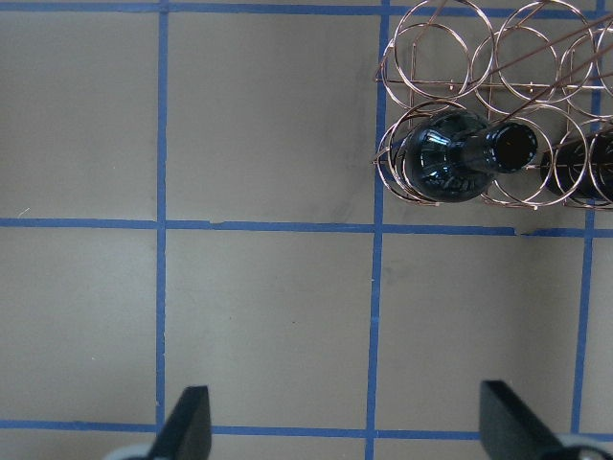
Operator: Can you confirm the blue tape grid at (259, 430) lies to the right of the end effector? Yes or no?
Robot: No
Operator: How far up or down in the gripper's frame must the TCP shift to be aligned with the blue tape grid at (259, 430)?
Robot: Down by 8.2 in.
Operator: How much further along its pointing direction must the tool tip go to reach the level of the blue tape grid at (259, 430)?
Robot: About 13.4 in.
